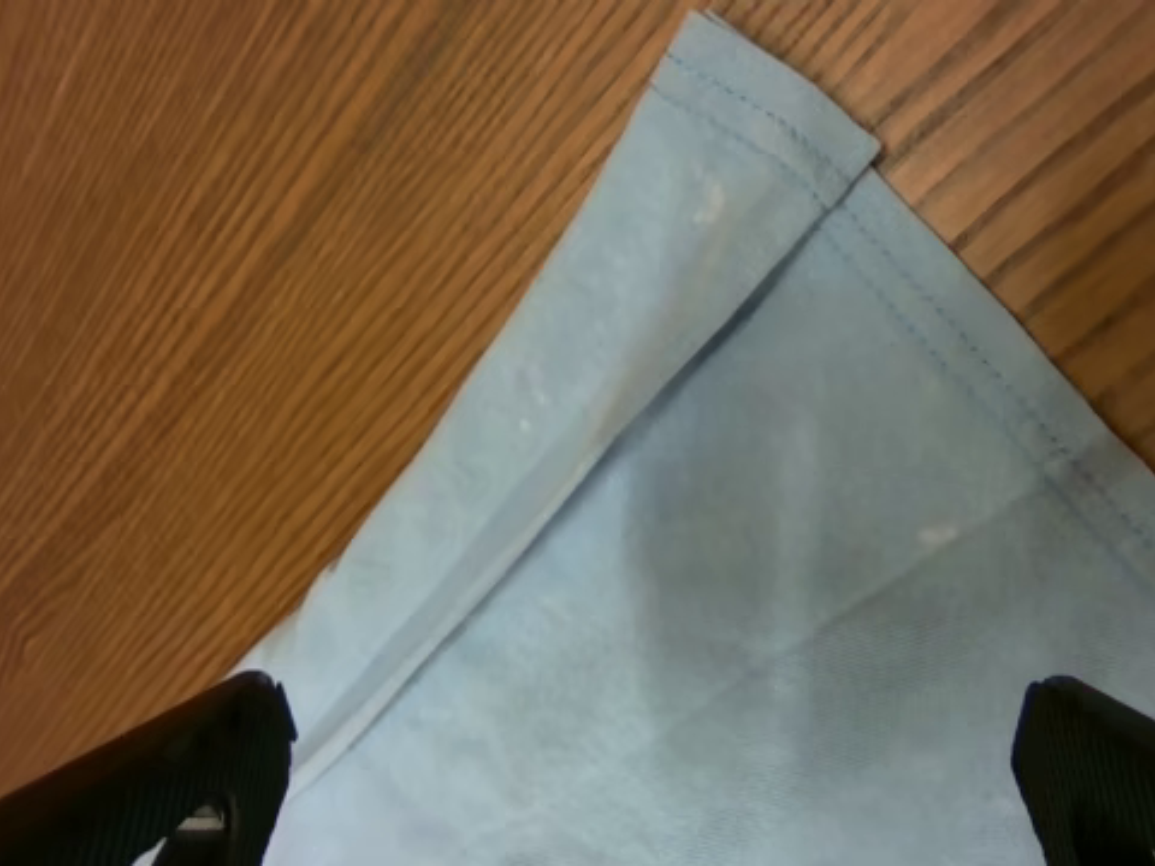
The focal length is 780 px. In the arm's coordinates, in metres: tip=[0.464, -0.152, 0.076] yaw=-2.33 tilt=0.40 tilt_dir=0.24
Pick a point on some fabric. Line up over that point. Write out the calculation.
Fabric: pixel (768, 518)
Spot straight below the gripper: (779, 518)
Error right in the image ≈ -0.001 m
Error up in the image ≈ 0.000 m
Image right, in the arm's axes = (cos(yaw), sin(yaw)) = (cos(-2.33), sin(-2.33)) = (-0.688, -0.725)
Image up, in the arm's axes = (-sin(yaw), cos(yaw)) = (0.725, -0.688)
Move = error right × image right + error up × image up = -0.001 × (-0.688, -0.725) + 0.000 × (0.725, -0.688) = (0.001, 0.001) m
Target = tip + move = (0.464, -0.152) + (0.001, 0.001) = (0.465, -0.151) m
Length of the move = √(0.001² + 0.001²) = 0.001 m
Lined up before the move (within 0.02 m)? 0.001 < 0.02, so yes
